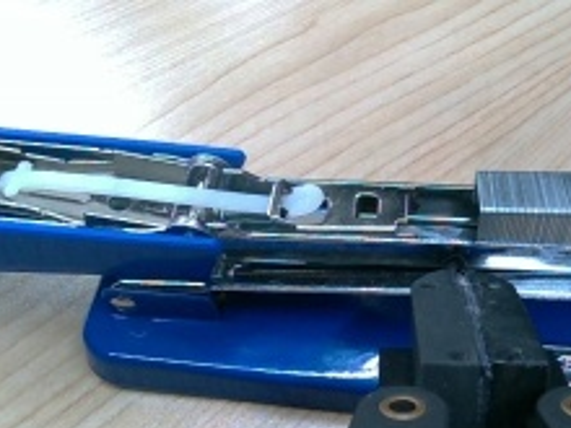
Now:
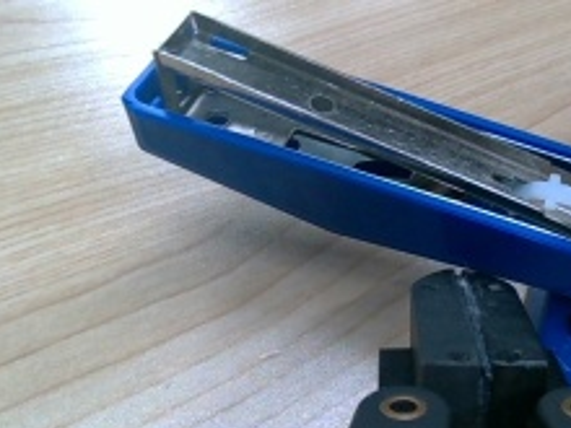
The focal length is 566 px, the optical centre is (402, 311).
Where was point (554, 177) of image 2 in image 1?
[22, 165]
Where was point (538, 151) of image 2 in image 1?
[16, 143]
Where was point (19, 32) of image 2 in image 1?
out of view
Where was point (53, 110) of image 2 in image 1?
out of view
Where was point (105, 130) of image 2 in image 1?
out of view
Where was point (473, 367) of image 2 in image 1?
on the gripper
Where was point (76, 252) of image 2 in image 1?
out of view
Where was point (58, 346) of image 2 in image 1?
out of view
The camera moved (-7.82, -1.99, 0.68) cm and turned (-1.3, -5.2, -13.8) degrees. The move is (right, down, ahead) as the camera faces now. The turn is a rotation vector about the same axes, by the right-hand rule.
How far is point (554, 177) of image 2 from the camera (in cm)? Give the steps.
Same point in image 1: (22, 165)
Lens distortion: small
Corrected for the turn = (22, 165) rotated by (1.3, 5.2, 13.8) degrees = (134, 82)
Shift in x = 134 − 554 = -420 px
Pixels from centre = 134 − 402 = -268 px
Depth = (focal length × move right − pixels from centre × move ahead) / shift = (566 × (-7.82) − (-268) × 0.68) / (-420) = (-4426.12 − (-182.24)) / (-420) = -4243.88 / (-420) = 10.1 cm
